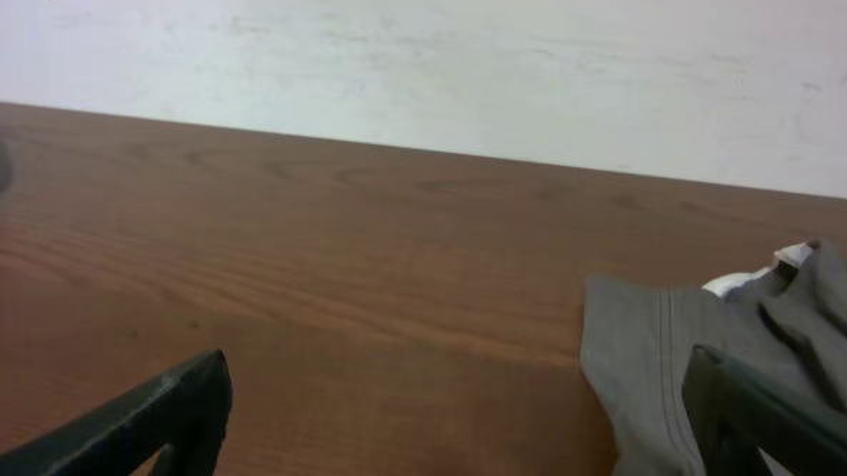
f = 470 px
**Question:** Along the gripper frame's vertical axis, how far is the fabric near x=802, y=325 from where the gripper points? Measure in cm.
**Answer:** down by 12.8 cm

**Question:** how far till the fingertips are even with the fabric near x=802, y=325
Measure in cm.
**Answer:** about 18.7 cm

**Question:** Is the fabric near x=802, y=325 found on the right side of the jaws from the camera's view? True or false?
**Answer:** true

